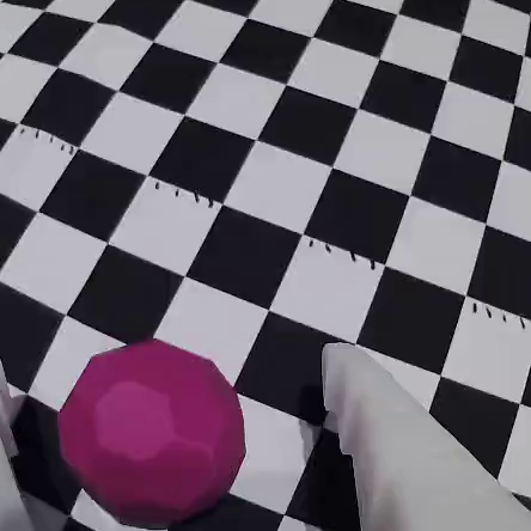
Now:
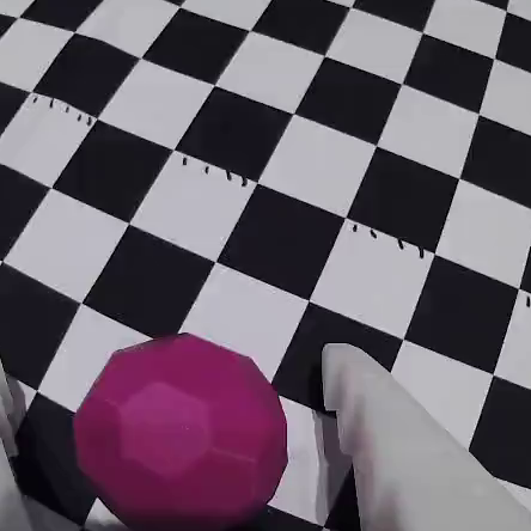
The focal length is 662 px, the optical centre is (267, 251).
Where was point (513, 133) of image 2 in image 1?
[463, 151]
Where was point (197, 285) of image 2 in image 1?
[168, 297]
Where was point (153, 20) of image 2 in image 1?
[128, 55]
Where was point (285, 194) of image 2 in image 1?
[247, 214]
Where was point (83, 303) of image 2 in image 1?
[67, 314]
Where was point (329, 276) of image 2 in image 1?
[288, 288]
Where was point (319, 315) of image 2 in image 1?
[279, 322]
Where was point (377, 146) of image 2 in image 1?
[333, 168]
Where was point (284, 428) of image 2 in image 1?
[241, 423]
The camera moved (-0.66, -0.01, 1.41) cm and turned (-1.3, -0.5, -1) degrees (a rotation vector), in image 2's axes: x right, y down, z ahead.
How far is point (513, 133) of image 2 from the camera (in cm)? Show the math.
Match in image 1: (463, 151)
Lens distortion: too large to triangulate
Estimated depth ≈ 14.5 cm
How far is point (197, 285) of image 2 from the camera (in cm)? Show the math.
Match in image 1: (168, 297)
Lens distortion: small
Corrected for the turn = (168, 297) rotated by (1.3, 0.5, 1) degrees = (173, 280)
Shift in x = 173 - 197 = -24 px
Pixels from centre = 173 - 267 = -94 px
Depth = (focal length · move right - pixels from centre · move ahead) / shift = (662 · (-0.66) - (-94) · 1.41) / (-24) = (-436.92 - (-132.54)) / (-24) = -304.38 / (-24) = 12.7 cm
